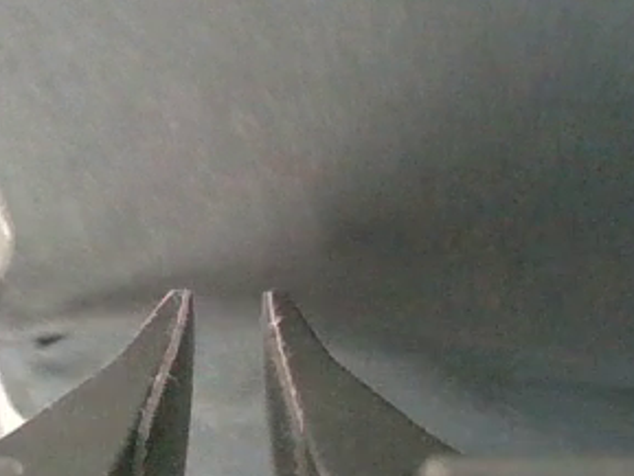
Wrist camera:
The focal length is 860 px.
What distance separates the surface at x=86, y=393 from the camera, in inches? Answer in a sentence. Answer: Seen from the camera, the surface at x=86, y=393 lies at a depth of 3.8 inches.
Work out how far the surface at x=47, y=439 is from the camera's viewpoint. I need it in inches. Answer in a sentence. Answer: From where the picture was taken, the surface at x=47, y=439 is about 3.3 inches away.
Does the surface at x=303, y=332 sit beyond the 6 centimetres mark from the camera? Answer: yes
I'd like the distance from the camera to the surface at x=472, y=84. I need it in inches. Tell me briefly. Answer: The depth of the surface at x=472, y=84 is 6.4 inches.
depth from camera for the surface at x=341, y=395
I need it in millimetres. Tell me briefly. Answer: The depth of the surface at x=341, y=395 is 100 millimetres.
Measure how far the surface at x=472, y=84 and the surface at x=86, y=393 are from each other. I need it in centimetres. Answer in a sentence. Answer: The vector from the surface at x=472, y=84 to the surface at x=86, y=393 has a length of 9.7 centimetres.
